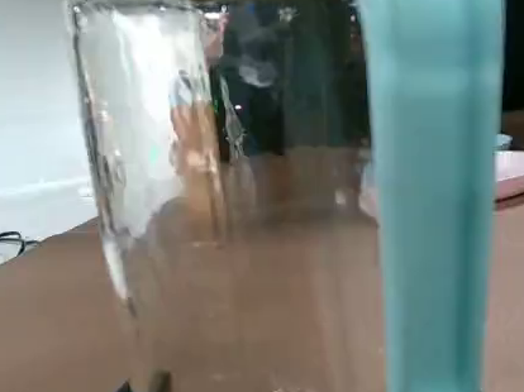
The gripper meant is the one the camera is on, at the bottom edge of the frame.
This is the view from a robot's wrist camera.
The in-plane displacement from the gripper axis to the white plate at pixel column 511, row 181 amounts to 16.7 cm to the right and 5.1 cm up.
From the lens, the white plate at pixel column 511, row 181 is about 44.8 cm away.
